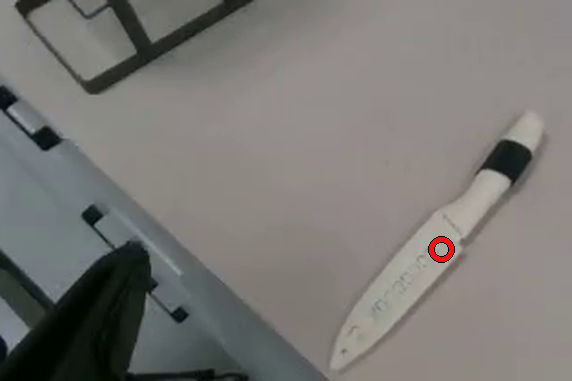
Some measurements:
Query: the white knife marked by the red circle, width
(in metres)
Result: 0.026 m
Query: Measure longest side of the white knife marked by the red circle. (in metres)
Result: 0.169 m
